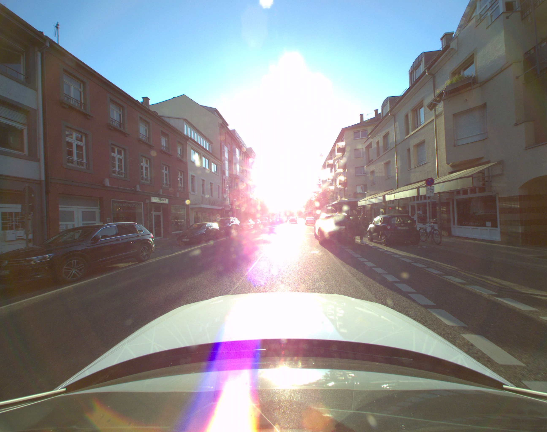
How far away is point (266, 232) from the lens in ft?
64.9

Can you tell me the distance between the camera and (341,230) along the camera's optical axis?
1032cm

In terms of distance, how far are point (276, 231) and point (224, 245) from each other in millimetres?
9510

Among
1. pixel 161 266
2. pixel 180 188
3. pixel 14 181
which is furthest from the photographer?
pixel 180 188

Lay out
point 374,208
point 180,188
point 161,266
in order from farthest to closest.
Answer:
point 374,208, point 180,188, point 161,266

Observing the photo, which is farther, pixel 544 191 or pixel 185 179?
pixel 185 179

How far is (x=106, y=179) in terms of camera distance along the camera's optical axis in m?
11.7

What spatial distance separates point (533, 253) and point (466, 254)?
198cm

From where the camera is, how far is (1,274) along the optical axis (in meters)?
4.72

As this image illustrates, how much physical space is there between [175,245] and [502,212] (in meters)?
18.0

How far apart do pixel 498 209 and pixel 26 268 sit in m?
17.0

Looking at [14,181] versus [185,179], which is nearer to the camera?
[14,181]

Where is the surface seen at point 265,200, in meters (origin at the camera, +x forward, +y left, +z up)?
(39.47, 2.35, 2.77)

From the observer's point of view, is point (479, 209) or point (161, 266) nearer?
point (161, 266)

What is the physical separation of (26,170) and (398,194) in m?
20.7

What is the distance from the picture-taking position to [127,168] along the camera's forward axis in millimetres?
13555

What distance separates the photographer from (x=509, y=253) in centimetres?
711

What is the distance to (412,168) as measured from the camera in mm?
15807

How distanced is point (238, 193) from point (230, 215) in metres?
6.63

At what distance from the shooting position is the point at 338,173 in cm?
4277

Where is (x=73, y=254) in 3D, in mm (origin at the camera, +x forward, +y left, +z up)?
(5831, 5814, -1116)

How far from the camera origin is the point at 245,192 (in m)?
39.2

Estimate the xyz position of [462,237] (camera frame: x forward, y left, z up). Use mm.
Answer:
(11170, -10114, -1240)
